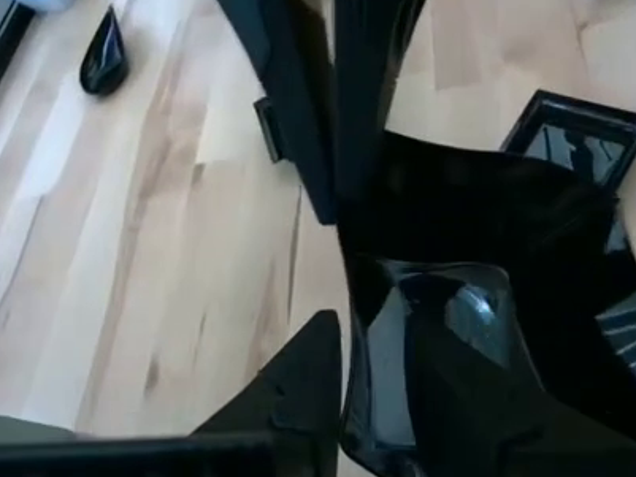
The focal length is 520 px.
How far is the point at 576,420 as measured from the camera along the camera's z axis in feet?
0.20

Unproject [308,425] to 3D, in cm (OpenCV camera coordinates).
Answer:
(-0.1, 2.3, 6.1)

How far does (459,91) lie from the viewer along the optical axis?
32.2 centimetres

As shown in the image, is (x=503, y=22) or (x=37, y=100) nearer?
(x=503, y=22)

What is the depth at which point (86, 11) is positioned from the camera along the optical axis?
0.56 metres

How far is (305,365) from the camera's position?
0.08 meters

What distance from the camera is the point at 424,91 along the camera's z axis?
1.090 ft

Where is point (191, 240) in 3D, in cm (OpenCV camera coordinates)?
(-8.3, 0.1, 34.0)

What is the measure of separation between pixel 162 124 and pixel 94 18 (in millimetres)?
219

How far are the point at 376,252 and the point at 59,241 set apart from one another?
336mm

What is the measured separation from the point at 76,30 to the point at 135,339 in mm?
384

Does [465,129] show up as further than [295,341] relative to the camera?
Yes

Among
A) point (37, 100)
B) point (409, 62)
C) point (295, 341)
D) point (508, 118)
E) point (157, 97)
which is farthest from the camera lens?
point (37, 100)

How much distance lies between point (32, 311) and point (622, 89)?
40.0 centimetres

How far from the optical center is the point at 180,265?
1.090ft

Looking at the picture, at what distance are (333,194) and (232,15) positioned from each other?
0.04 m

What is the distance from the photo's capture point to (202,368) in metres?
0.29

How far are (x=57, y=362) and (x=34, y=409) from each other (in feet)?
0.10

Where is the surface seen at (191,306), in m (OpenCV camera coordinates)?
(-0.077, 0.042, 0.313)

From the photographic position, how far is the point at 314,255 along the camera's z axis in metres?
0.30

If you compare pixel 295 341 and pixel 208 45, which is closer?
pixel 295 341

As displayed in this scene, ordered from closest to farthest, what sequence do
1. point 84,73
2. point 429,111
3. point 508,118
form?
1. point 508,118
2. point 429,111
3. point 84,73

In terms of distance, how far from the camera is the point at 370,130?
110 mm
